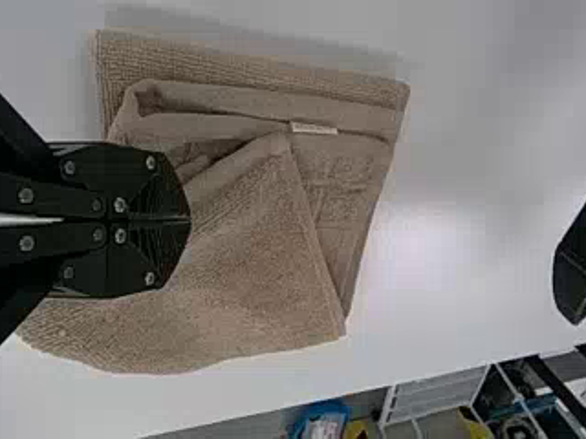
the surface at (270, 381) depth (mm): 391
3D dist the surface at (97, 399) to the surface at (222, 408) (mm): 112
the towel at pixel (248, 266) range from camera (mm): 280
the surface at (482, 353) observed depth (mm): 451
